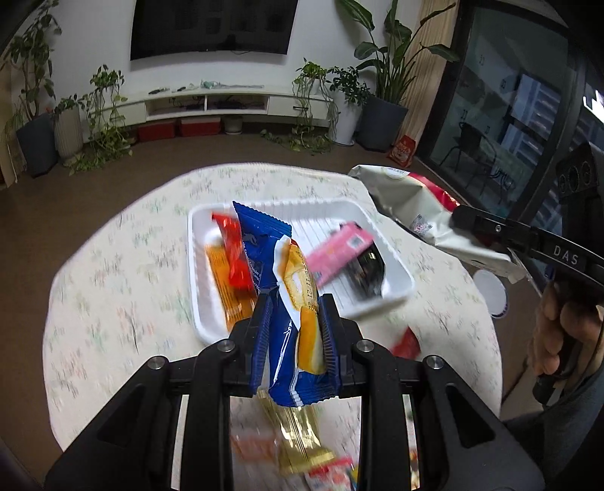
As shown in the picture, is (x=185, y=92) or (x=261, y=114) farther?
(x=261, y=114)

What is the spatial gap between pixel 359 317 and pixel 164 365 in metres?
0.242

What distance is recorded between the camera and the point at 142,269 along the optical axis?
0.834 ft

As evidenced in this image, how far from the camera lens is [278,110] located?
5.358 ft

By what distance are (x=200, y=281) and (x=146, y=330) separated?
0.086m

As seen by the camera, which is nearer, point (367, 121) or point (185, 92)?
point (185, 92)

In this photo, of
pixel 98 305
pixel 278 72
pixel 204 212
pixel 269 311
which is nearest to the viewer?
pixel 269 311

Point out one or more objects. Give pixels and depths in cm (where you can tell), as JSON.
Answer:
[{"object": "black packet", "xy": [368, 272], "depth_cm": 28.0}, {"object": "floral cloth", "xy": [113, 286], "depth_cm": 22.4}, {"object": "orange packet", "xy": [223, 279]}, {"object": "pink bar", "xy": [339, 253], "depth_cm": 30.0}, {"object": "white tray", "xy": [392, 264], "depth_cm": 31.4}, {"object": "red packet", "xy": [406, 346], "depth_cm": 22.8}]

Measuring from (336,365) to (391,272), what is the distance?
10.60 inches

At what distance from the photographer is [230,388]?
64mm

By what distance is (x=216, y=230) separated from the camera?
32.1 cm

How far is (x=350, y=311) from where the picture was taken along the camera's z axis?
23.6cm

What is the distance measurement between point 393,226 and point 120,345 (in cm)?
45.9

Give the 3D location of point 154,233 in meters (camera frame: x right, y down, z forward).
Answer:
(-0.208, -0.013, 0.301)

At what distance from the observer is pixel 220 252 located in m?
0.288

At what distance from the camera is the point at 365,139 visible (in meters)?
2.001

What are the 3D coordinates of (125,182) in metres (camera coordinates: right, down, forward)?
(-1.050, -0.371, 1.128)

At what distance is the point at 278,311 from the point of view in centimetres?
10.8
